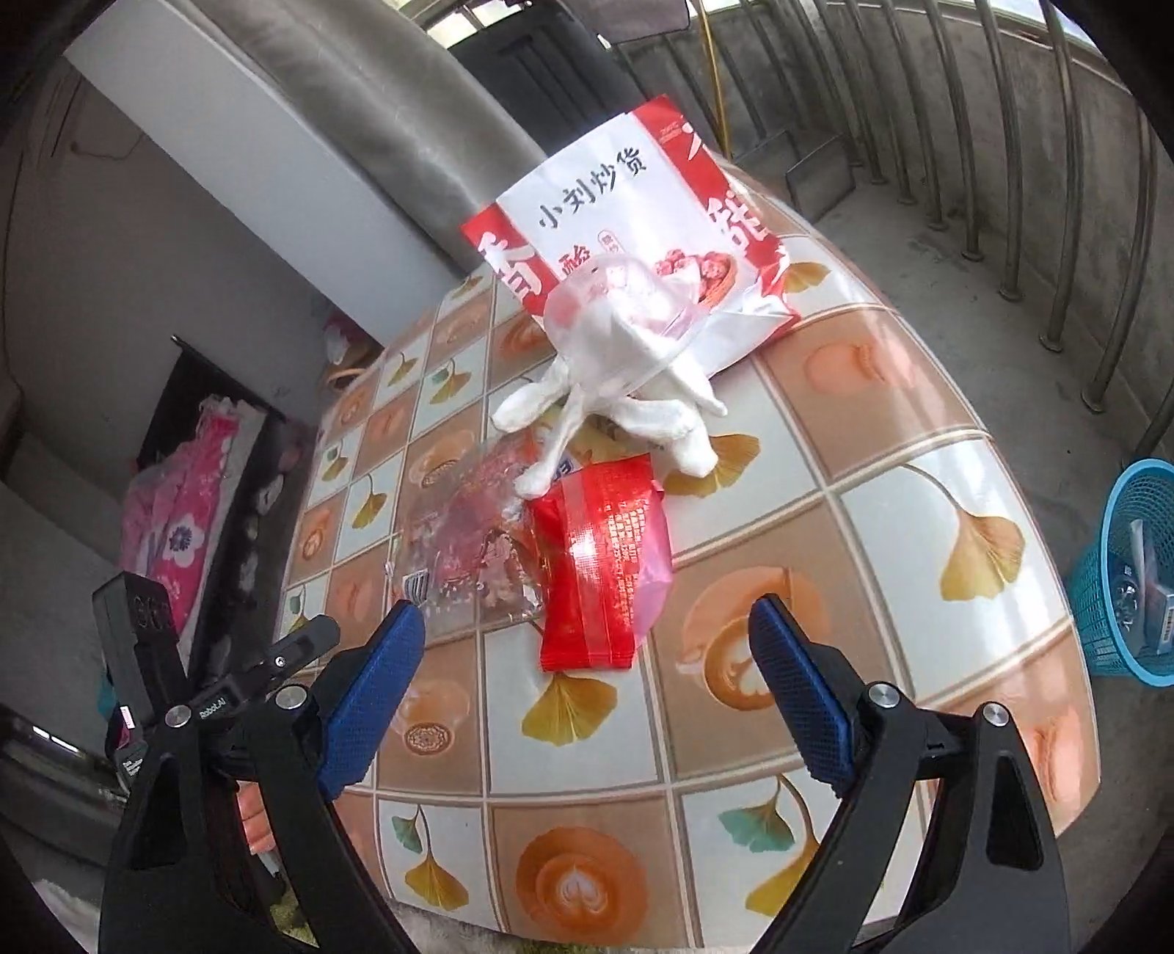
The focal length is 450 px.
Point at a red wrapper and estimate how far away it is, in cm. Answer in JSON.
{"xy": [602, 566], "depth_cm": 18.7}
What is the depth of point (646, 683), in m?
0.179
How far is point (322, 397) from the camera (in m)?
1.871
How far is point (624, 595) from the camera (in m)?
0.187
